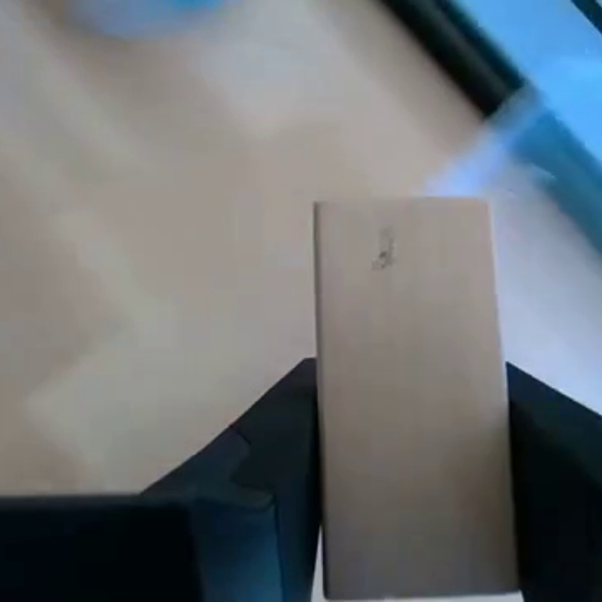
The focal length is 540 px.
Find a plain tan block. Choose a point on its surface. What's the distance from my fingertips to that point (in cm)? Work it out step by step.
Where the fingertips would meet: pixel (396, 392), depth: about 10.9 cm
Plain tan block: pixel (407, 393), depth: about 8.2 cm
Ahead = object depth - fingertip depth = 8.2 - 10.9 = -2.7 cm
Right of the fingertips: about -0.1 cm
Down from the fingertips: about -0.4 cm
Total distance = sqrt(ahead^2 + right^2 + down^2) = sqrt((-2.7)^2 + (-0.1)^2 + (-0.4)^2) = 2.7 cm
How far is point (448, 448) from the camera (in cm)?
8.0
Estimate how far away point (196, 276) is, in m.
0.224
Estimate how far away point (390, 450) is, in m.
0.080
